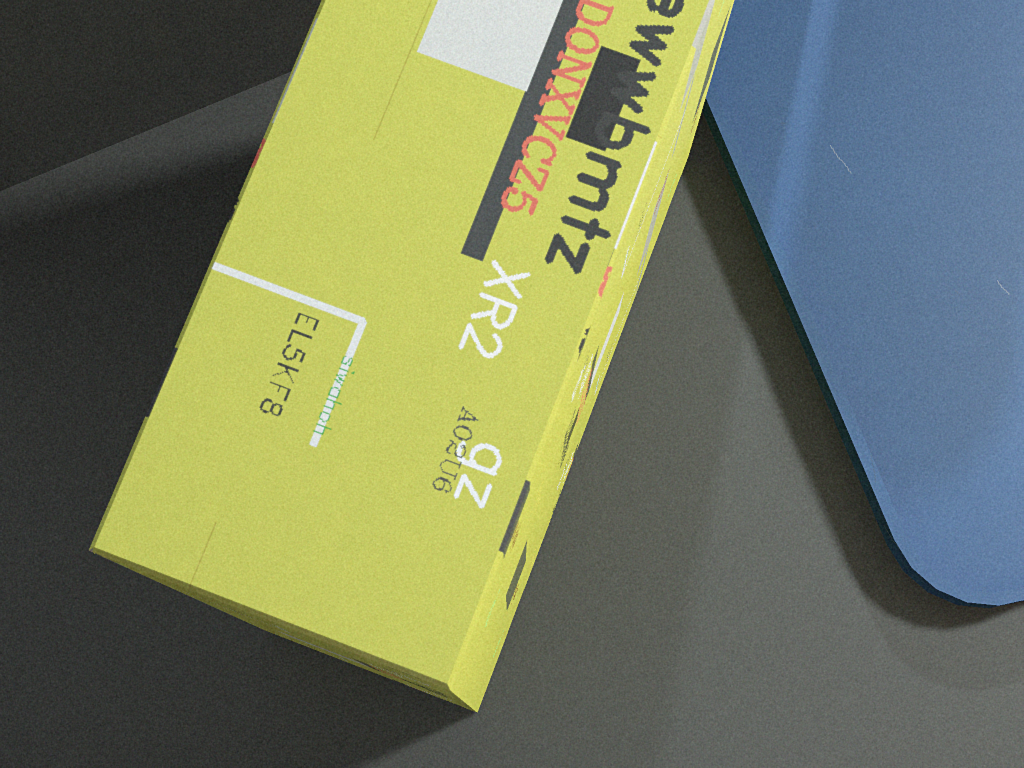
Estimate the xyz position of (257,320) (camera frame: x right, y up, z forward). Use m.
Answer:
(-0.041, 0.010, 0.302)

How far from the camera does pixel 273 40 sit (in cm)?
50.8

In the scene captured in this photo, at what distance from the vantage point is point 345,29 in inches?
12.25

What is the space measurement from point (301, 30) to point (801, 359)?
162mm

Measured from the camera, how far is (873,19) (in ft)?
1.75

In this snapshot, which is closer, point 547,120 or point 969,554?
point 547,120

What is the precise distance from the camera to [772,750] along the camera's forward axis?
0.50 metres

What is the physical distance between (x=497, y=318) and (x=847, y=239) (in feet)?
0.79

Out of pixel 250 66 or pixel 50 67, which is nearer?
pixel 50 67

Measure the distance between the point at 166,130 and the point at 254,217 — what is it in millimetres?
236

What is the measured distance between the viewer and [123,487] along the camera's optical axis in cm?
29.7

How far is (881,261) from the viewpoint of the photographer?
0.52 metres

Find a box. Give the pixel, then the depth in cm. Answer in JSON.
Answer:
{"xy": [414, 323], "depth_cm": 30.2}

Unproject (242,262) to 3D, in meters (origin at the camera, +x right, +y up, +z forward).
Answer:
(-0.043, 0.019, 0.304)

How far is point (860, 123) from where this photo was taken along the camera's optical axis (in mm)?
528

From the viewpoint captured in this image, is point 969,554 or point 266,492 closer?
point 266,492

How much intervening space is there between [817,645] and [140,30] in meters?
0.24

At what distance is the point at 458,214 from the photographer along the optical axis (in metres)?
0.30
